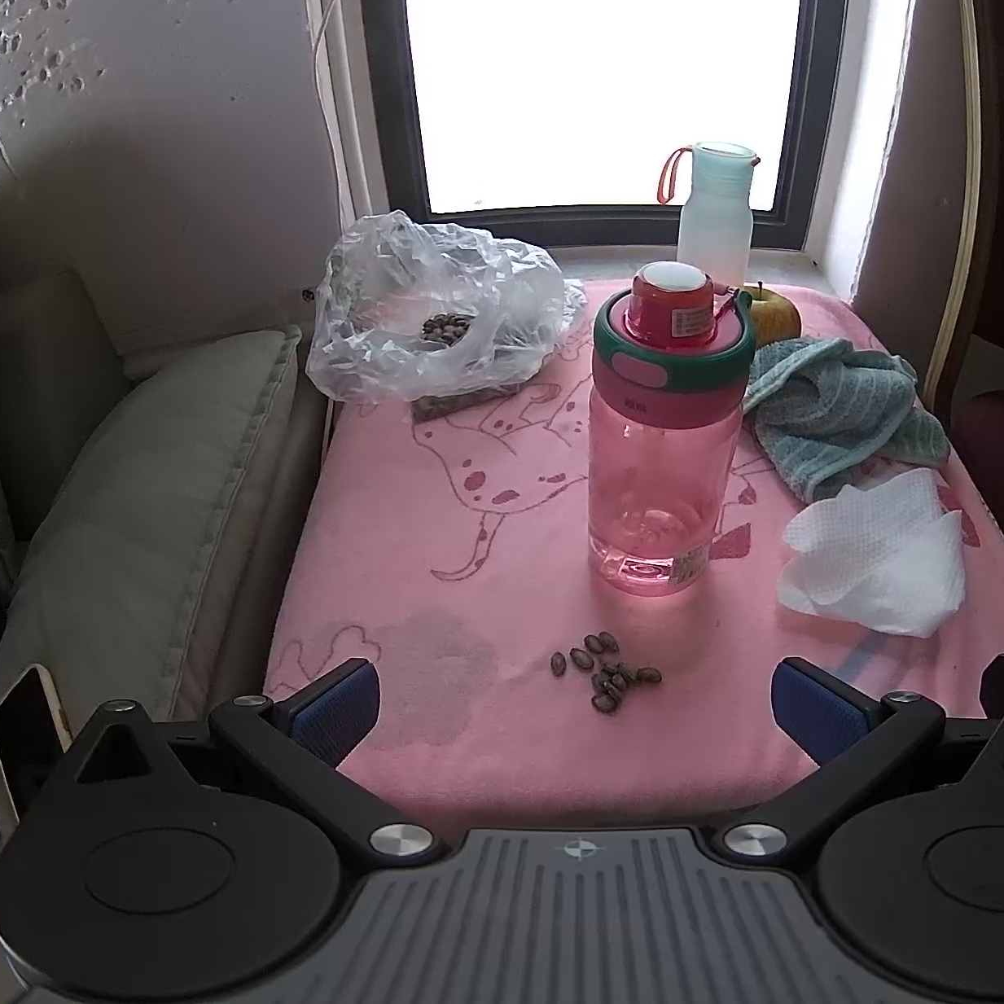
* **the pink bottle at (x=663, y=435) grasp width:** 7.1 cm
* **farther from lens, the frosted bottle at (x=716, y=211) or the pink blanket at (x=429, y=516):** the frosted bottle
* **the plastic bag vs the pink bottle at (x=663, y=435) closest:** the pink bottle
